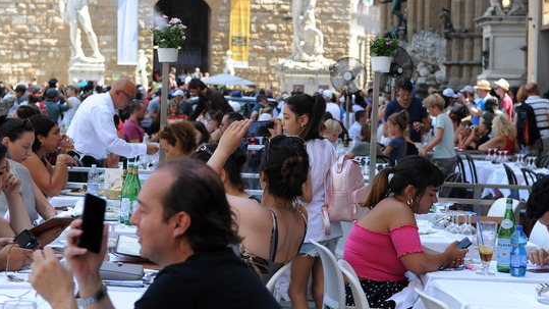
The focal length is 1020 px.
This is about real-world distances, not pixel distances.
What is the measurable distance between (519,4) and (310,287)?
12.8 meters

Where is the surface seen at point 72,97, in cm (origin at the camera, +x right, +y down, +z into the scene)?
(-366, -103, 1855)

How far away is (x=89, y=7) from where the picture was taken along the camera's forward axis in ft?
91.6

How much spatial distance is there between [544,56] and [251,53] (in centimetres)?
1402

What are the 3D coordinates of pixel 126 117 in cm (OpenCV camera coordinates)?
(-244, -61, 1690)

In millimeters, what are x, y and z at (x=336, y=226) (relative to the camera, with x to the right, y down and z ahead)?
(369, 429, 6036)

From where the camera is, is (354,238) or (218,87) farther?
(218,87)

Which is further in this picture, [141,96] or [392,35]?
[141,96]

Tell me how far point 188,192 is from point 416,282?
2782 mm

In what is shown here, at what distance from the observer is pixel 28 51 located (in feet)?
91.2

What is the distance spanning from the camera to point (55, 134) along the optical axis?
674 centimetres

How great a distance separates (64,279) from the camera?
227cm

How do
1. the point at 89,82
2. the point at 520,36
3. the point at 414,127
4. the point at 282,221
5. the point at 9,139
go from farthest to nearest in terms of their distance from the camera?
the point at 89,82, the point at 520,36, the point at 414,127, the point at 9,139, the point at 282,221

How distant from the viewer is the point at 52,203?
6879 mm

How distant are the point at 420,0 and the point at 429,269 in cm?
2299

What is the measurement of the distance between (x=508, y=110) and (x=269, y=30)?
47.4ft

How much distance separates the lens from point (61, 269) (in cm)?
227

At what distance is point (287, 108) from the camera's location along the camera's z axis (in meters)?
6.02

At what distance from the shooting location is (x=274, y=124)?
10.1 m

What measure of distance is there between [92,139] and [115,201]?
3.24 m

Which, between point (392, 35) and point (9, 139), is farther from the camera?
point (392, 35)

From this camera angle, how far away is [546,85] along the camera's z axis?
1560cm

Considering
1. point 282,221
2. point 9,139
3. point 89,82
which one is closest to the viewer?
point 282,221
